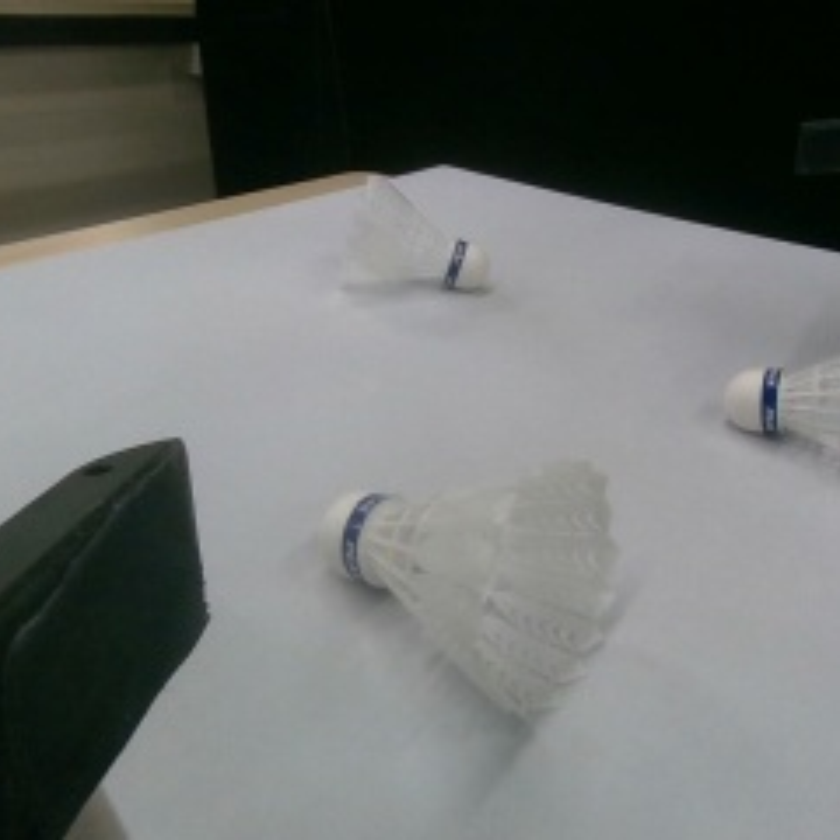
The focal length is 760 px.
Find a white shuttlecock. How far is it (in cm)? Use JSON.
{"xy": [453, 551], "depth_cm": 17.2}
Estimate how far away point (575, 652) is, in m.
0.206
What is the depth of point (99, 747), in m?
0.068
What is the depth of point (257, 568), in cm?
22.7
